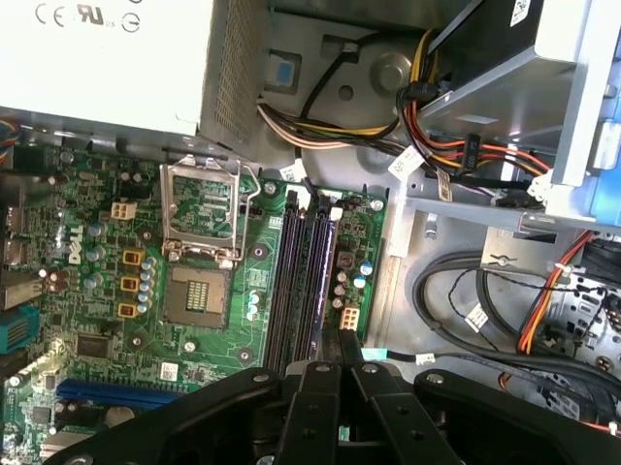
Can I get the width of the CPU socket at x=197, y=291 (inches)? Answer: 1.7 in
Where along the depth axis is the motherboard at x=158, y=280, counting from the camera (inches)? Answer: 10.2 in
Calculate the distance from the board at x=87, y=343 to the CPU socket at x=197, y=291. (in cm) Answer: 8.4 cm
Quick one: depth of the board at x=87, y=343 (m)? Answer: 0.261 m
